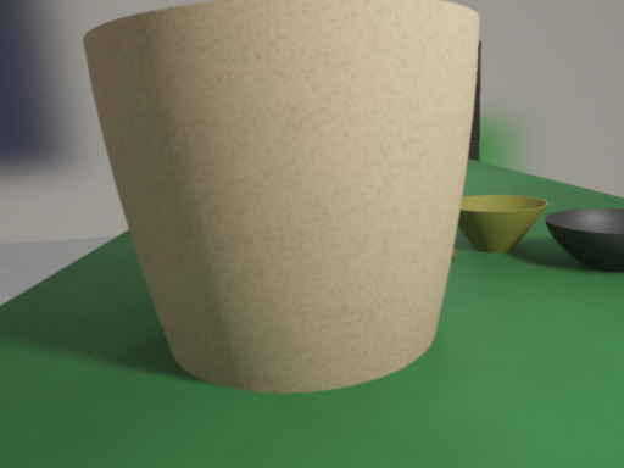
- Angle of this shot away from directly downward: 77 degrees
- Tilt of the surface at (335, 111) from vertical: 5 degrees
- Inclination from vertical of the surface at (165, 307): 12 degrees
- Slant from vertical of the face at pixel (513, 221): 31 degrees
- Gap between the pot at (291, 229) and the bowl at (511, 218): 4.1 in
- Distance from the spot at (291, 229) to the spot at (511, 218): 11.5 in
